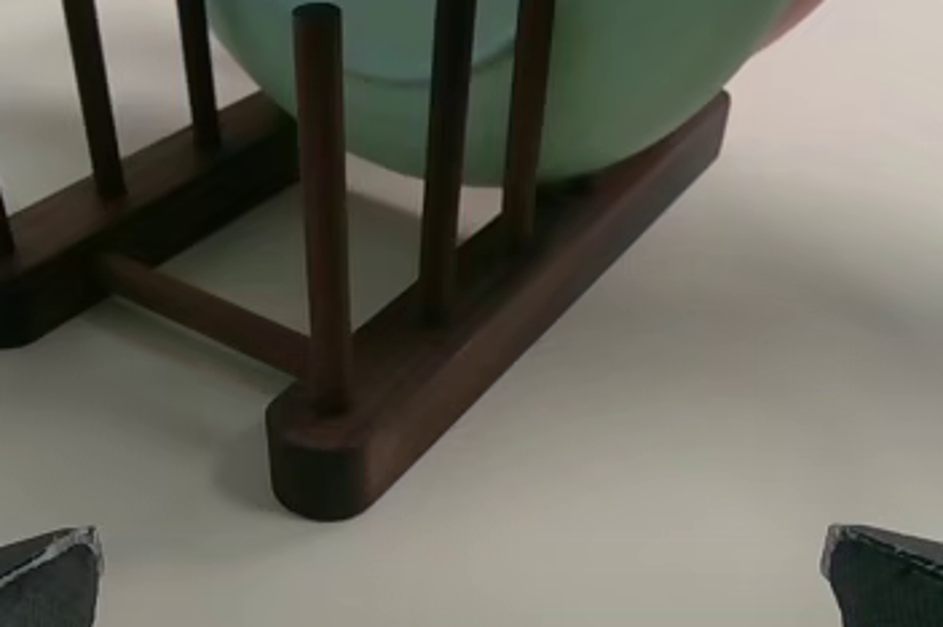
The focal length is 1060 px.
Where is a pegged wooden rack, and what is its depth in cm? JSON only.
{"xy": [379, 389], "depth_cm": 22.6}
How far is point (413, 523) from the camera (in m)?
0.218
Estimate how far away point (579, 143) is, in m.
0.264
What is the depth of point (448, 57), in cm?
20.9
